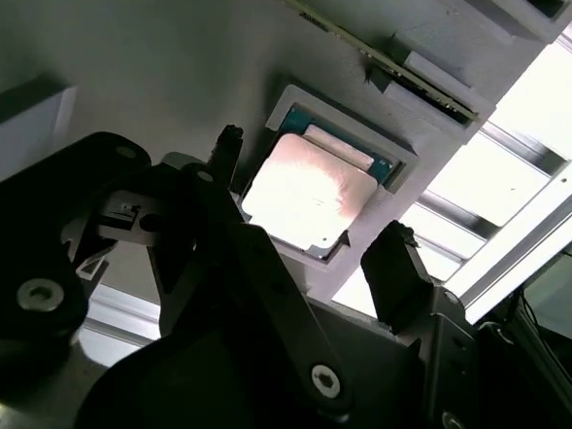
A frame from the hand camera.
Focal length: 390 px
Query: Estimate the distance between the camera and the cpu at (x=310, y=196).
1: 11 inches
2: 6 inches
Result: 2: 6 inches
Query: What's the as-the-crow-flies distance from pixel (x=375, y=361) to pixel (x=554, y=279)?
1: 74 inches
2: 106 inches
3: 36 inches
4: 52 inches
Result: 4: 52 inches
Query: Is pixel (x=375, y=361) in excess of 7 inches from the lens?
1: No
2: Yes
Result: 1: No
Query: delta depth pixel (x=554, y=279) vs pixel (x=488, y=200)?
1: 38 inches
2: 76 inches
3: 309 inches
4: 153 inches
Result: 1: 38 inches
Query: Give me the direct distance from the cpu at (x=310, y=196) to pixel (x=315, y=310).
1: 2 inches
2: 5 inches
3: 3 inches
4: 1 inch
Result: 3: 3 inches
